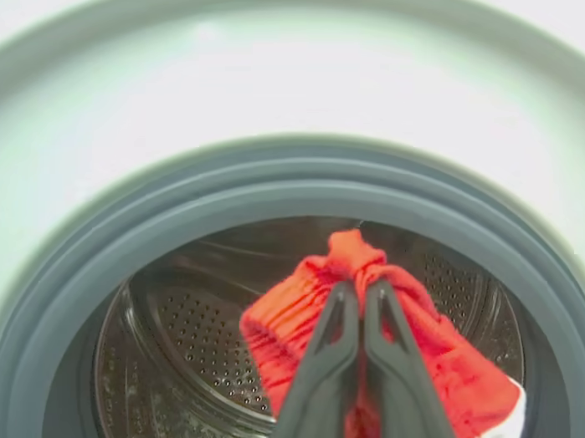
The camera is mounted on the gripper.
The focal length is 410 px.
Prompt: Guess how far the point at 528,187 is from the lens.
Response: 6.7 inches

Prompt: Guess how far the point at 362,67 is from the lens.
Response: 6.5 inches

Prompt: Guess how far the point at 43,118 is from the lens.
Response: 7.2 inches

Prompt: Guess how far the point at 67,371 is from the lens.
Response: 8.6 inches

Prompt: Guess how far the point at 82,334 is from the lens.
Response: 8.4 inches

